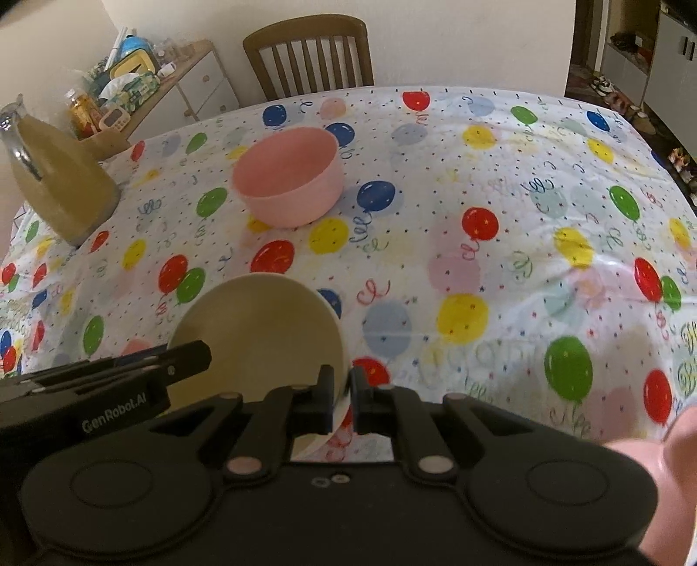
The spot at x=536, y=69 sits 81 cm from the camera.
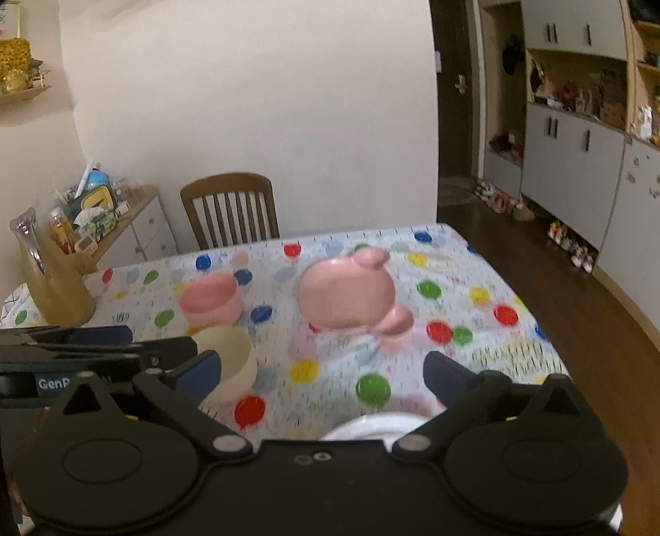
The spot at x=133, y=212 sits 106 cm from the camera.
